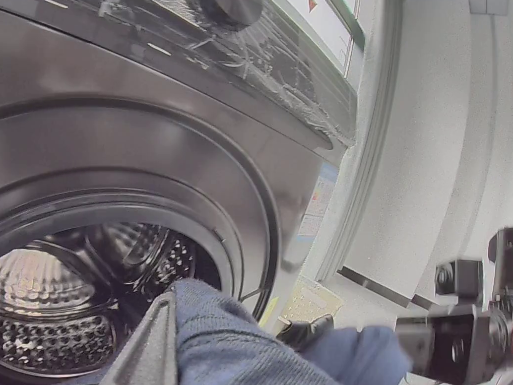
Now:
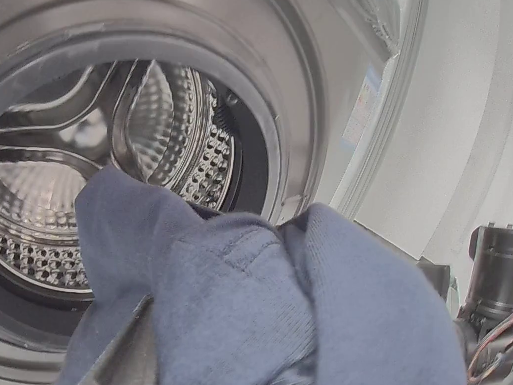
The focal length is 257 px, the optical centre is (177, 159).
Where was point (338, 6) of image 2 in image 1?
[284, 128]
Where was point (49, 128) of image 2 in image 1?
hidden
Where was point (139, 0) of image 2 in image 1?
[85, 173]
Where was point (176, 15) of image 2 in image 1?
[120, 180]
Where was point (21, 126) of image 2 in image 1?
hidden
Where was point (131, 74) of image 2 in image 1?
hidden
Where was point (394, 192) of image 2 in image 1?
[379, 237]
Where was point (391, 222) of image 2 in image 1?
[378, 266]
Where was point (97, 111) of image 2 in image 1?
hidden
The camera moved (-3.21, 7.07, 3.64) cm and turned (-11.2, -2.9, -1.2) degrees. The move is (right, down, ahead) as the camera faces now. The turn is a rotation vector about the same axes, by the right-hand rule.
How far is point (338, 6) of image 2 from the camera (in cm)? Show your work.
Same point in image 1: (284, 128)
Lens distortion: too large to triangulate
Depth ≈ 20.0 cm
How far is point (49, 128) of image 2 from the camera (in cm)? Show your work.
Same point in image 1: hidden, so can't triangulate
Depth ≈ 40.3 cm
